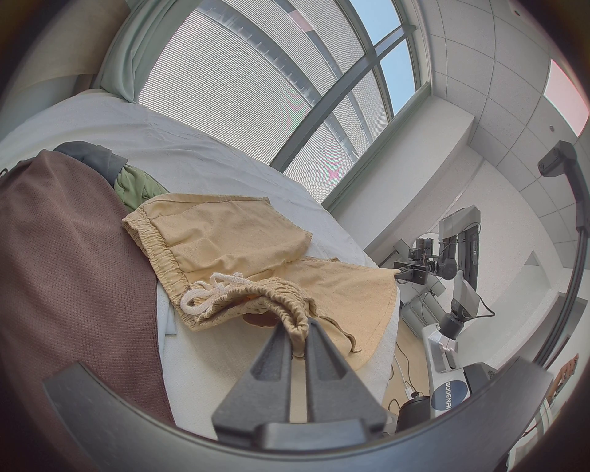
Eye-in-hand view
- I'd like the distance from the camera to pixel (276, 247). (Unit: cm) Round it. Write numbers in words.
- Thirty-three centimetres
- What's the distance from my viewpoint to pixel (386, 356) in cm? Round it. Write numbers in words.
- Thirty-three centimetres
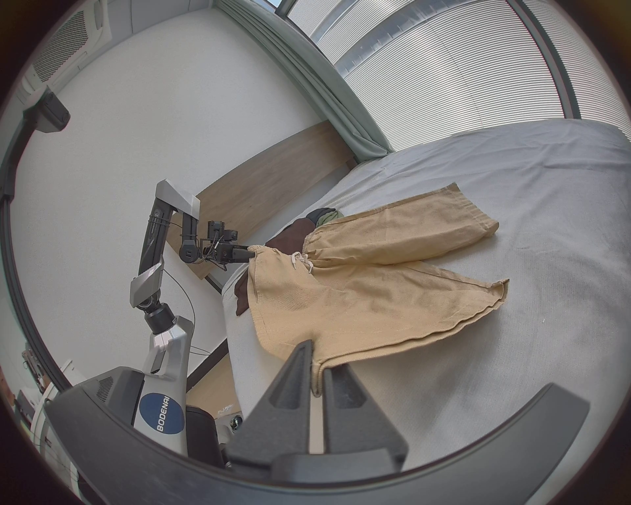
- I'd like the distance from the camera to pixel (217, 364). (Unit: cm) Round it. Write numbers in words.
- One hundred three centimetres
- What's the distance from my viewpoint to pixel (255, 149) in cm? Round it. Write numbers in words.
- One hundred one centimetres
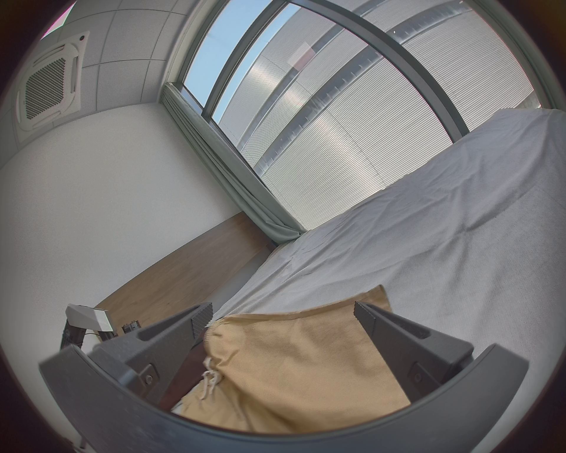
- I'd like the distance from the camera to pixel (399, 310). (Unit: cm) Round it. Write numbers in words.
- Eighteen centimetres
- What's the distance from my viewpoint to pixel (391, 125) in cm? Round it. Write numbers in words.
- Sixty-nine centimetres
